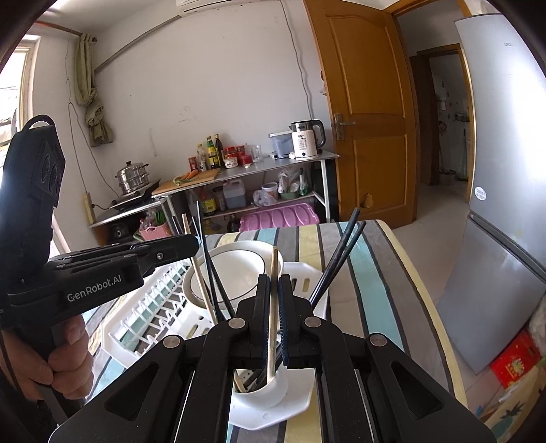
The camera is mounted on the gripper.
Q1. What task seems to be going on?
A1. A hand-held gripper seems to be handling chopsticks or thin sticks at a white rack and cup.

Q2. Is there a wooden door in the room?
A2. Yes, a brown one.

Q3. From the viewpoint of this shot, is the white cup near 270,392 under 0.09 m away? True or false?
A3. false

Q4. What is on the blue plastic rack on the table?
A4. The plastic rack on the table is white, not blue, and it has cups and sticks on it.

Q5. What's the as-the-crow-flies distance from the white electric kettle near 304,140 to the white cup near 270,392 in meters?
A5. 1.223 m

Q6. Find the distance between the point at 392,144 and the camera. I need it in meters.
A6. 1.297 m

